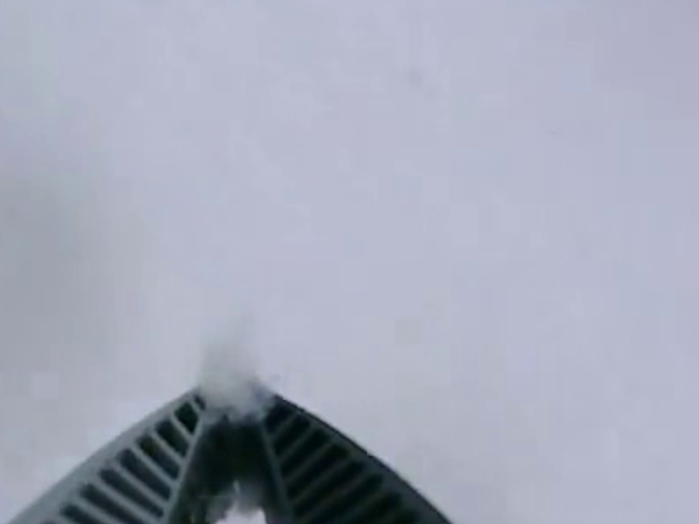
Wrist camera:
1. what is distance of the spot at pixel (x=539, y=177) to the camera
Roughly 21.8 cm.
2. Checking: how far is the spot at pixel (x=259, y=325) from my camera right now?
Roughly 18.4 cm.
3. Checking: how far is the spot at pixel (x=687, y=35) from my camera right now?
Roughly 24.7 cm.
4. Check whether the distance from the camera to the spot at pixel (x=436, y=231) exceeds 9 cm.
Yes.
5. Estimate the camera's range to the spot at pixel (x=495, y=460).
Roughly 19.5 cm.
